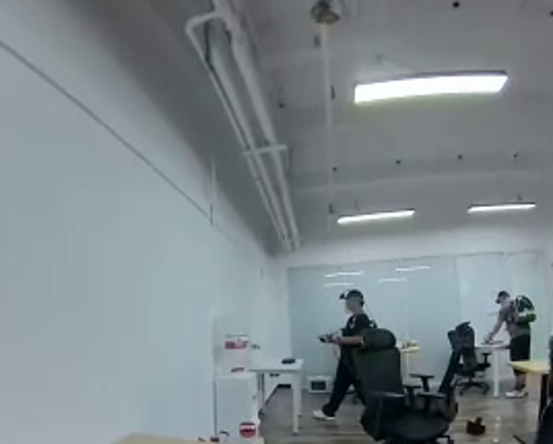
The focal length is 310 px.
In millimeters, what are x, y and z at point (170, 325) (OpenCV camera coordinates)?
(-546, 535, 1502)

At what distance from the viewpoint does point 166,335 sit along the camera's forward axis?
1.440 m

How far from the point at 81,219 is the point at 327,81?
1.921 meters

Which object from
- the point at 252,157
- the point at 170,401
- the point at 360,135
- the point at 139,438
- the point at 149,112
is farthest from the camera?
the point at 360,135

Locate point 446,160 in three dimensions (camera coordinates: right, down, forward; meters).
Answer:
(2.604, -1.003, 4.880)

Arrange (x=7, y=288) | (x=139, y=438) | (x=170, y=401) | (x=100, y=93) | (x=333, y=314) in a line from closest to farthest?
1. (x=7, y=288)
2. (x=139, y=438)
3. (x=100, y=93)
4. (x=170, y=401)
5. (x=333, y=314)

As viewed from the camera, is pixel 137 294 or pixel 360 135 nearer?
pixel 137 294

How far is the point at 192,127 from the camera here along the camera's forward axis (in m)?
2.322

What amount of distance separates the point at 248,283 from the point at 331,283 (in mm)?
2064

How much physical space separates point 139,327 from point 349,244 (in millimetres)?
4455

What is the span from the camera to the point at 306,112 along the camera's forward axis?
366.1 centimetres

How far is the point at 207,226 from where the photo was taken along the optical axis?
234.1 cm

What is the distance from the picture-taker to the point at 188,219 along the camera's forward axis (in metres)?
1.990

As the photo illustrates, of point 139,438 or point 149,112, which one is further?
point 149,112

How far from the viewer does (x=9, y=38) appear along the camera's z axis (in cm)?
70.8

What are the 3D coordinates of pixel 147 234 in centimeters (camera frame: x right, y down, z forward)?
(-61.1, 4.3, 141.8)

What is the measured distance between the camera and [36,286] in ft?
2.267

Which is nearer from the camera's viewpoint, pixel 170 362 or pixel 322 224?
pixel 170 362

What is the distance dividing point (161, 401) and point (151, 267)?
2.257 feet

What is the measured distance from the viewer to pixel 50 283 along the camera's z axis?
74.7 cm

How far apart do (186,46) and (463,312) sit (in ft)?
17.013

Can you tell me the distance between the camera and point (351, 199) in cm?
541.6

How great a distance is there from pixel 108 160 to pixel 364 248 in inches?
182.63
